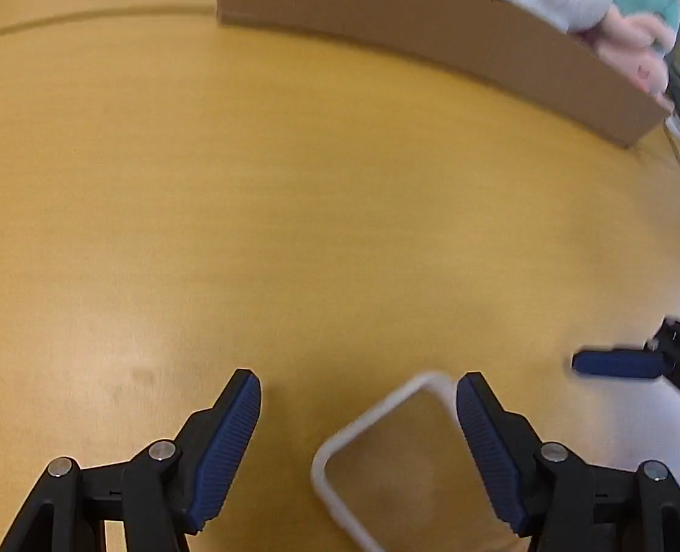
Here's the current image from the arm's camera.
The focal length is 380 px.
- Find the depth of the spot at 397,164. Answer in mm.
- around 185 mm
- Find the depth of the cardboard box at 416,7. Answer in mm.
- around 192 mm
- Find the depth of the spot at 500,32. Answer in mm.
- around 205 mm
- Find the depth of the spot at 317,75. Answer in mm.
- around 191 mm
- Find the depth of the spot at 369,343. Answer in mm.
- around 149 mm
- Find the depth of the spot at 132,12. Answer in mm.
- around 170 mm
- Checking: how far is the spot at 339,482 from my camera right now in mm?
- around 127 mm
